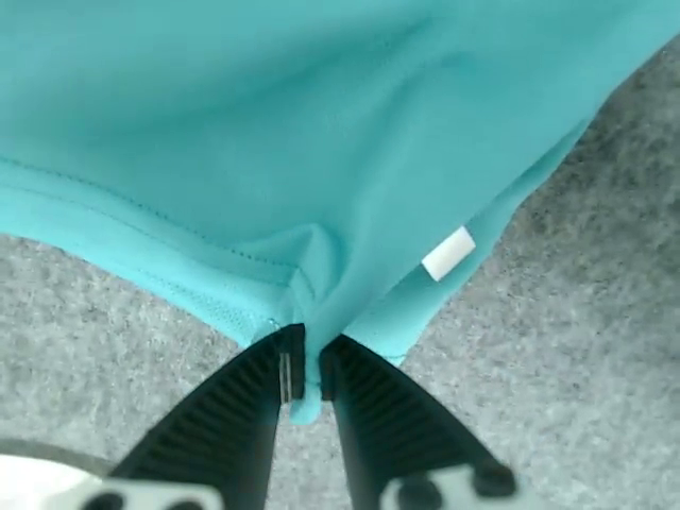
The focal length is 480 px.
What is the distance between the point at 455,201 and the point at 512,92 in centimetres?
3.0

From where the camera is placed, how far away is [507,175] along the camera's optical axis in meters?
0.128

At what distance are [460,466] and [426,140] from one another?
0.259 ft

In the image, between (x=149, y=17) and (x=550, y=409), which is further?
(x=550, y=409)

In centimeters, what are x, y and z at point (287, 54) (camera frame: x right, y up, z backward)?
(-1.3, 5.0, -11.8)

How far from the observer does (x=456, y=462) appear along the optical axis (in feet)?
0.267

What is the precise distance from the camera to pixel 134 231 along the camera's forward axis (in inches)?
5.19

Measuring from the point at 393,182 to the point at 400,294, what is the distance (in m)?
0.034

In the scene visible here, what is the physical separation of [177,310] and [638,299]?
0.500 ft

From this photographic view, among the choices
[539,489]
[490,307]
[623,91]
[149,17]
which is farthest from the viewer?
[539,489]

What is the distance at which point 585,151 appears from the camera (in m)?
0.140

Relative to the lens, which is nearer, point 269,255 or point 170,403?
point 269,255

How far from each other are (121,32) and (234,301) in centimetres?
7.3

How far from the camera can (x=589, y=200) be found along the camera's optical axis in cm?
14.6

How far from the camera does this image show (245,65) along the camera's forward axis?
0.118m

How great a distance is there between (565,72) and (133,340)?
0.149 m

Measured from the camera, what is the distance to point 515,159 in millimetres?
126

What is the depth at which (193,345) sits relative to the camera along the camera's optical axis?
0.159 meters

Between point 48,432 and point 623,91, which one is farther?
point 48,432

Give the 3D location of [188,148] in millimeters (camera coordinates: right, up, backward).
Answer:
(-40, 29, -127)

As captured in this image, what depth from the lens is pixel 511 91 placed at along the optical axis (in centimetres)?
12.2

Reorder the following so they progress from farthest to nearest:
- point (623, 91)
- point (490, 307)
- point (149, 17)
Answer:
point (490, 307)
point (623, 91)
point (149, 17)

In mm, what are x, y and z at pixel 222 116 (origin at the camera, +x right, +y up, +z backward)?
(-30, 36, -125)
